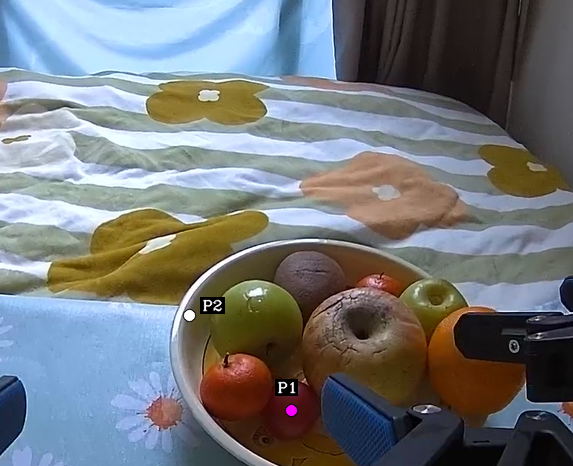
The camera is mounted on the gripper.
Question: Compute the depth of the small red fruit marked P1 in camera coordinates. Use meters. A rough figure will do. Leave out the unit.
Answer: 0.26

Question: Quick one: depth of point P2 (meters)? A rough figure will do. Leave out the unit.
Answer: 0.31

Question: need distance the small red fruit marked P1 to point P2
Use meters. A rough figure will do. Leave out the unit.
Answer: 0.09

